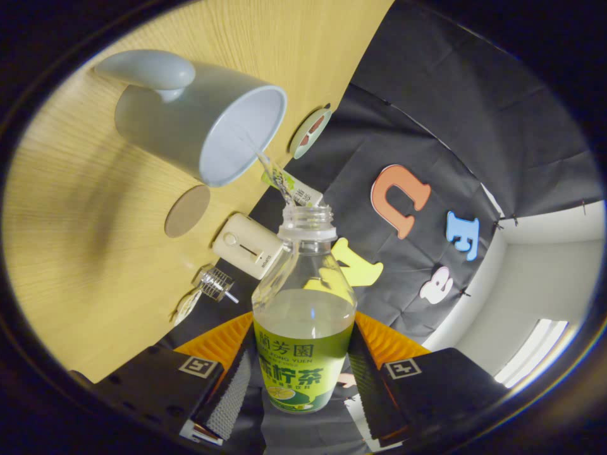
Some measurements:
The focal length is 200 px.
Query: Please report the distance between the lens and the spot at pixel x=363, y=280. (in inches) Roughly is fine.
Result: About 33 inches
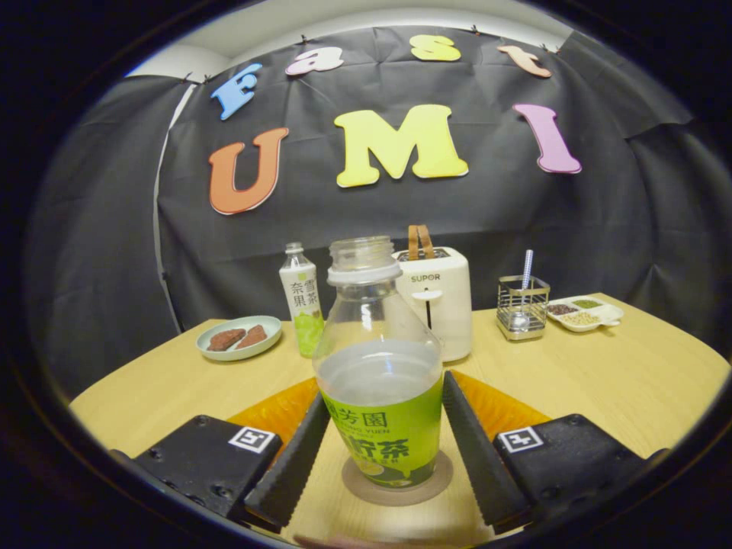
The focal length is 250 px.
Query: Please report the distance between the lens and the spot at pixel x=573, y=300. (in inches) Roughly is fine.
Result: About 16 inches
